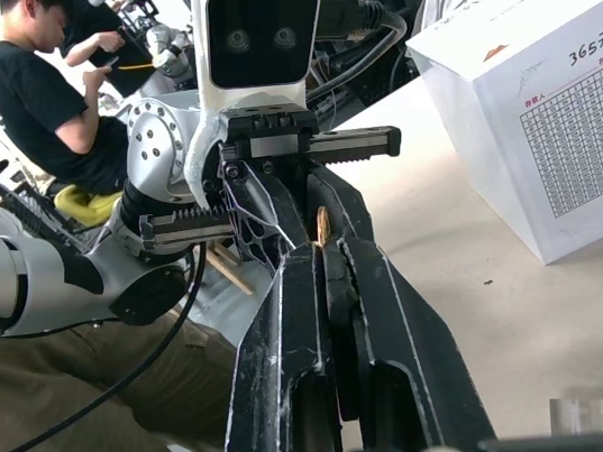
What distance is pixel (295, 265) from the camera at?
Approximately 8.0 centimetres

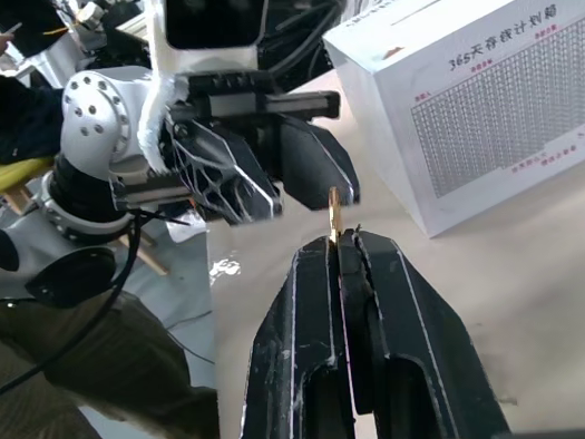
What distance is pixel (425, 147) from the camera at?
Approximately 28.9 centimetres

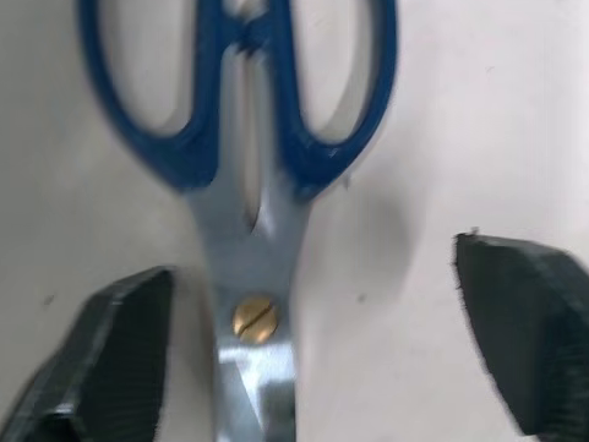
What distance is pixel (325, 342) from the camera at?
Approximately 11.3 centimetres

